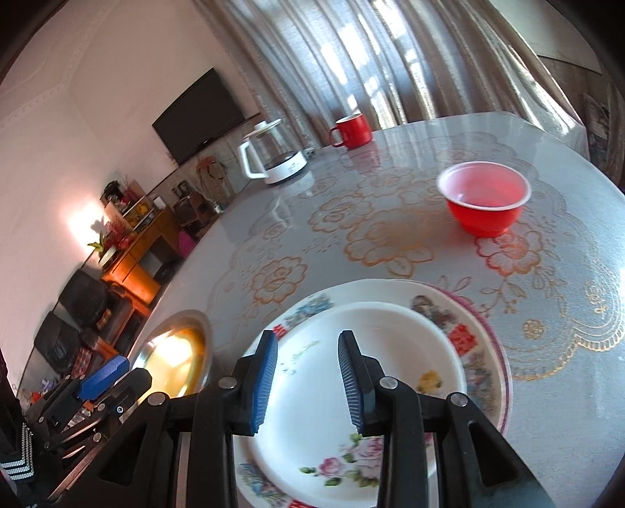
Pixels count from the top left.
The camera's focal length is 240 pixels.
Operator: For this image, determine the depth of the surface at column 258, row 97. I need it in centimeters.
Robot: Somewhere near 145.6 cm.
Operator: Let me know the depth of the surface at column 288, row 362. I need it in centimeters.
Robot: I'd say 19.1 cm.
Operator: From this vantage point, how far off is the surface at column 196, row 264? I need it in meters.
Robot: Roughly 0.512 m from the viewpoint.
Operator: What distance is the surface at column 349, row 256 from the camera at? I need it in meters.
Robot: Estimated at 0.298 m.
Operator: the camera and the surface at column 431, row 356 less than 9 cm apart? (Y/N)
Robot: N
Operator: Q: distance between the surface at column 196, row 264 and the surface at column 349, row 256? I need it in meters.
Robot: That's roughly 0.376 m.
